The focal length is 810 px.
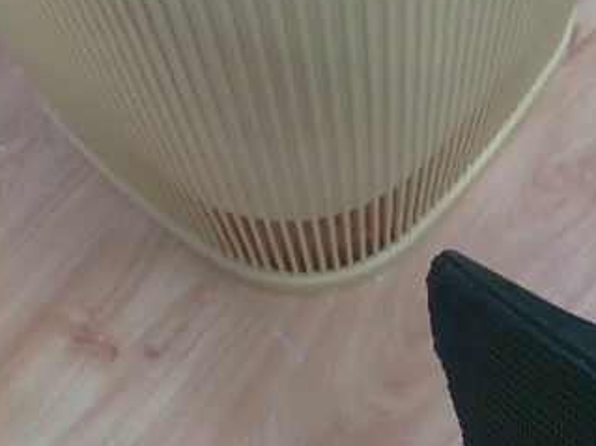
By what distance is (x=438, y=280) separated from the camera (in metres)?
0.151

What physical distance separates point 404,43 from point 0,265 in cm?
28.3

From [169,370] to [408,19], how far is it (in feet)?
0.817

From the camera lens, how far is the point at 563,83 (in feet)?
1.350

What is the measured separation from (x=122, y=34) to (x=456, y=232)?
0.249 meters

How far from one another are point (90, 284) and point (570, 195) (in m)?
0.236

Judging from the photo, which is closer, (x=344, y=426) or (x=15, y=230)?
(x=344, y=426)

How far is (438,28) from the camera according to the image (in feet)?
0.681

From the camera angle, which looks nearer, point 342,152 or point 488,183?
point 342,152

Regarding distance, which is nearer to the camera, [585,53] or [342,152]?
[342,152]

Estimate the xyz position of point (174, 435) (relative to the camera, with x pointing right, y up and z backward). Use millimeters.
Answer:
(-59, -100, -384)

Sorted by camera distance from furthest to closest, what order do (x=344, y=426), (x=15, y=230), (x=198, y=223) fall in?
(x=15, y=230)
(x=344, y=426)
(x=198, y=223)

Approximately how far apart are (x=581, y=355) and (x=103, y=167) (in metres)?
0.339

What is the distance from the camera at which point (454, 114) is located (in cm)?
28.2

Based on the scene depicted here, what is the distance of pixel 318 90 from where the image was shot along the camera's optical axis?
0.200m

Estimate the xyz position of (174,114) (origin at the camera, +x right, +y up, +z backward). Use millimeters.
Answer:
(-34, 30, -219)

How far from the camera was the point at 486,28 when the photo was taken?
0.236 metres

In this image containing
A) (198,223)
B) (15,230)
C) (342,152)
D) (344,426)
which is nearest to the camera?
(342,152)

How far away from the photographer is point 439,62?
227mm

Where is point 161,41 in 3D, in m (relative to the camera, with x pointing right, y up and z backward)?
(-0.031, 0.041, -0.179)

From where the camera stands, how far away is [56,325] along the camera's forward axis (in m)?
0.399

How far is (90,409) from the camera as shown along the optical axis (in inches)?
15.31

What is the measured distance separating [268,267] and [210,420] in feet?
0.258
